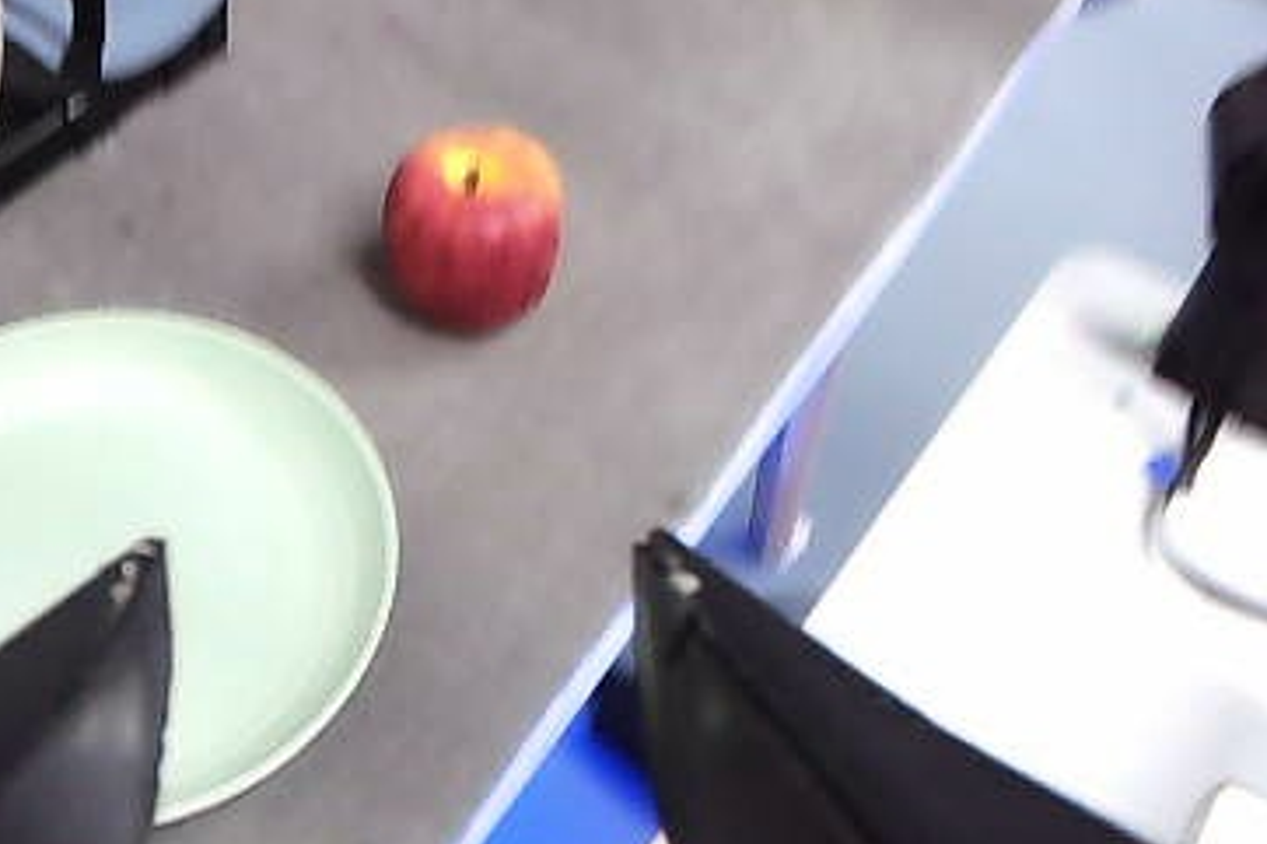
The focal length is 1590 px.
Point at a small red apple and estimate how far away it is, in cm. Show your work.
Pixel: (474, 197)
Opposite edges: (472, 127), (472, 330)
Apparent span = 330 - 127 = 203 px
Actual span ≈ 7.9 cm
Depth = focal length × actual span / apparent span = 1590 × 7.9 / 203 = 61.9 cm
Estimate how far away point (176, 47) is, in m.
0.70
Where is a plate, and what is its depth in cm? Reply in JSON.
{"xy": [47, 443], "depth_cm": 57.2}
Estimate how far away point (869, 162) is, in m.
0.72
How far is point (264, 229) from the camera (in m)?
0.66
